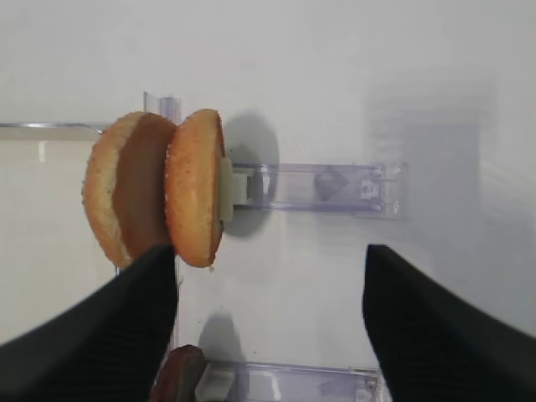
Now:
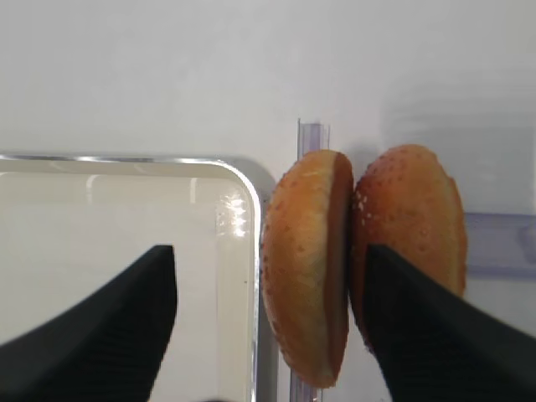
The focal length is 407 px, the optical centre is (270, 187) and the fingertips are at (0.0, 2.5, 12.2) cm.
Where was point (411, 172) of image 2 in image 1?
[192, 125]
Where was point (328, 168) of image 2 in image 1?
[133, 122]
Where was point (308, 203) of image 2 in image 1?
[110, 143]
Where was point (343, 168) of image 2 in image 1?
[158, 125]
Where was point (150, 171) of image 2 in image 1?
[25, 135]
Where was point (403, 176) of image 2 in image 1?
[186, 128]
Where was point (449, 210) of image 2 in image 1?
[207, 148]
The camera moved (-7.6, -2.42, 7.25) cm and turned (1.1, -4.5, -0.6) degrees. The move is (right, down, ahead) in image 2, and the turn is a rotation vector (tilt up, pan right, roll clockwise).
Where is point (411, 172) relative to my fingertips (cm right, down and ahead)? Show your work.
Same point in image 1: (192, 125)
Lens distortion: small
With the camera's turn undone = (192, 125) rotated by (-1.1, 4.5, 0.6) degrees = (225, 133)
Parallax in x = 225 - 411 = -186 px
Pixels from centre = 225 - 270 = -45 px
Depth = (focal length × move right - pixels from centre × move ahead) / parallax = (407 × (-7.6) - (-45) × 7.25) / (-186) = (-3093.2 - (-326.25)) / (-186) = -2766.95 / (-186) = 14.9 cm
Right of the camera = (x - centre x) × depth / focal length = (411 - 270) × 14.9 / 407 = 5.2 cm
Down from the camera = (y - centre y) × depth / focal length = (172 - 187) × 14.9 / 407 = -0.5 cm
From the fingertips = (right, down, depth) - fingertips = (5.2, -0.5, 14.9) - (0.0, 2.5, 12.2) = (5.2, -3.0, 2.7) cm
Would closing now pinch that exact spot? no
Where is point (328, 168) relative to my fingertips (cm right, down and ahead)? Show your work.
Same point in image 1: (133, 122)
Lens distortion: small
With the camera's turn undone = (133, 122) rotated by (-1.1, 4.5, 0.6) degrees = (169, 130)
Parallax in x = 169 - 328 = -159 px
Pixels from centre = 169 - 270 = -101 px
Depth = (focal length × move right - pixels from centre × move ahead) / parallax = (407 × (-7.6) - (-101) × 7.25) / (-159) = (-3093.2 - (-732.25)) / (-159) = -2360.95 / (-159) = 14.8 cm
Right of the camera = (x - centre x) × depth / focal length = (328 - 270) × 14.8 / 407 = 2.1 cm
Down from the camera = (y - centre y) × depth / focal length = (168 - 187) × 14.8 / 407 = -0.7 cm
From the fingertips = (right, down, depth) - fingertips = (2.1, -0.7, 14.8) - (0.0, 2.5, 12.2) = (2.1, -3.2, 2.6) cm
Would closing now pinch that exact spot? no
